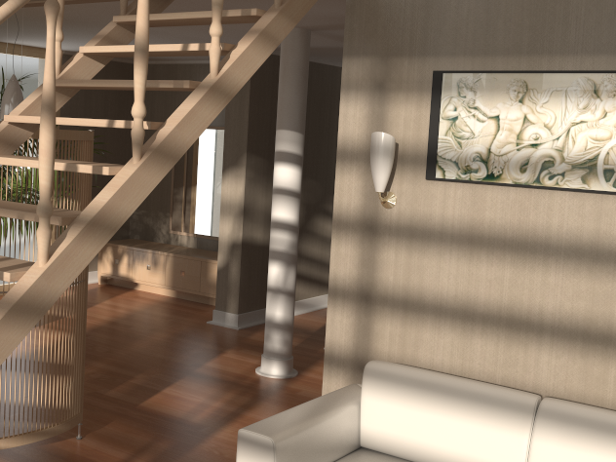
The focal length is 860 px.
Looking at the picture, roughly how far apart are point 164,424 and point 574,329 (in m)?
2.38

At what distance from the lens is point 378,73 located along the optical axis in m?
4.07

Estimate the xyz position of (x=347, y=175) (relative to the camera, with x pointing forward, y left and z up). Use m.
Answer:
(4.19, -0.19, 0.27)

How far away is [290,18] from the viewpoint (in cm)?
376

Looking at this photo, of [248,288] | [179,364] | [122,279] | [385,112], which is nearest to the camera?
[385,112]

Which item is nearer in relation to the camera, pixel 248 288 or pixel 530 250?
pixel 530 250

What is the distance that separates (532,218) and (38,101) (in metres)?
2.21

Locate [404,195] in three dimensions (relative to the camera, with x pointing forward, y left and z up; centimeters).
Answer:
(403, -45, 17)

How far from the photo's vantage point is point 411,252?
13.2ft

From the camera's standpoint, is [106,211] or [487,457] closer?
[106,211]

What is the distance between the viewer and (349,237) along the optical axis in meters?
4.21

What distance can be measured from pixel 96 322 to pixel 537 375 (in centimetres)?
450

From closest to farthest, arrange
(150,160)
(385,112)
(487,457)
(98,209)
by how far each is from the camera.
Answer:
(98,209) < (150,160) < (487,457) < (385,112)

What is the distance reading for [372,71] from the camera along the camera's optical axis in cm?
408

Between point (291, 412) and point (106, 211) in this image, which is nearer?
point (106, 211)

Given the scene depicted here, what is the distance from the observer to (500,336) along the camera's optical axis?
3838mm

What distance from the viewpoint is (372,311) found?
416 centimetres

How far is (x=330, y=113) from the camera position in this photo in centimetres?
839

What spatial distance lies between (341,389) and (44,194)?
5.55 feet

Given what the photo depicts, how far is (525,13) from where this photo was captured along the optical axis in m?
3.69

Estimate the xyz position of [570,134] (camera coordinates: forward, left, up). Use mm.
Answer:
(3612, -1068, 397)

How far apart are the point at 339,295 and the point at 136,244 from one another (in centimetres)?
511

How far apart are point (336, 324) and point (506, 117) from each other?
4.22 ft
